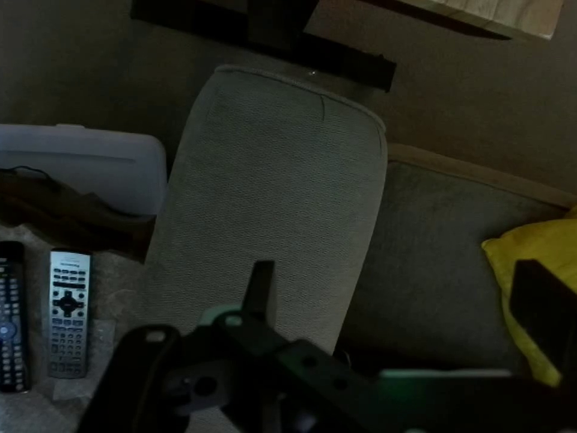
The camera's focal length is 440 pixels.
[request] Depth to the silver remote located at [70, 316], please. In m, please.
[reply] Somewhere near 0.62 metres.
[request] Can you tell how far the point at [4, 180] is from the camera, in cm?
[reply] Depth: 75 centimetres.
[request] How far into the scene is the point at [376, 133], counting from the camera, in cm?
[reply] The camera is 49 centimetres from the point at [376, 133].
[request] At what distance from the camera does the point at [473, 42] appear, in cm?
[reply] That's 111 centimetres.
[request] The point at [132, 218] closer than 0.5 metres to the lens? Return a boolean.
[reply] false
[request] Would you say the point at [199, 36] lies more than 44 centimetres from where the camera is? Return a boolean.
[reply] true
